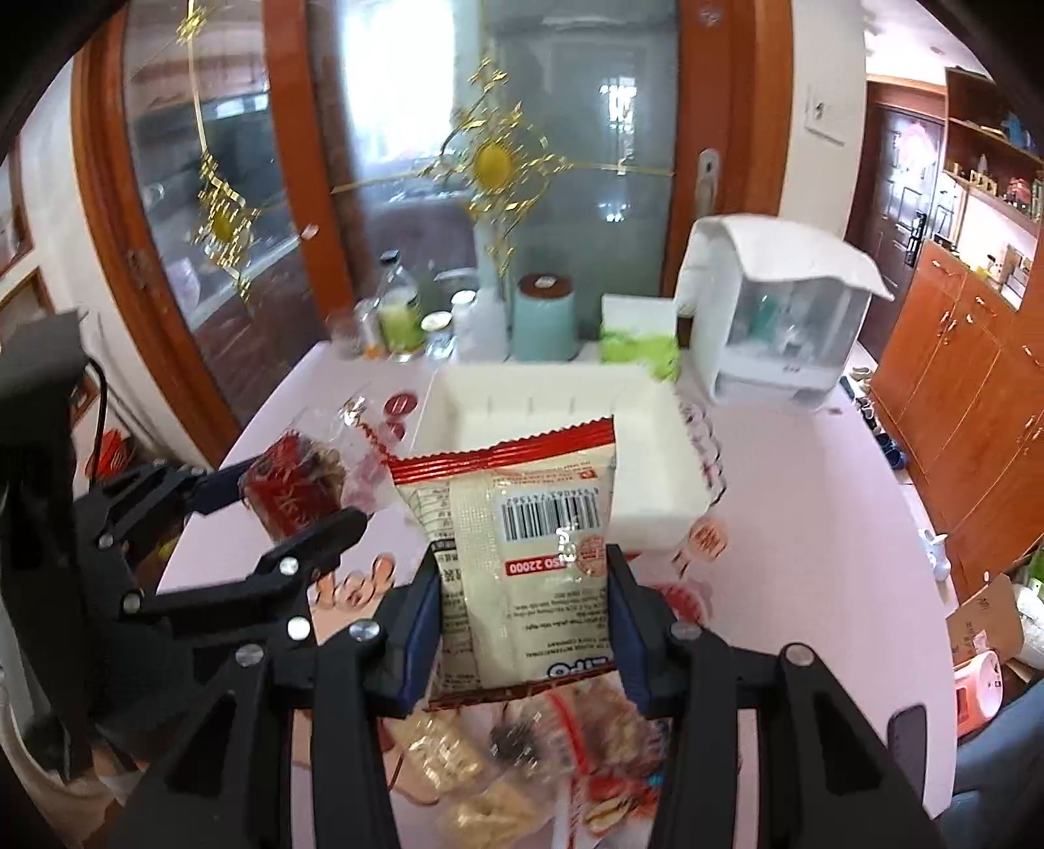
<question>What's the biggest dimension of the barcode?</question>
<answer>1 inch</answer>
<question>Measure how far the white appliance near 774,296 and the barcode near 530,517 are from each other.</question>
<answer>21 inches</answer>
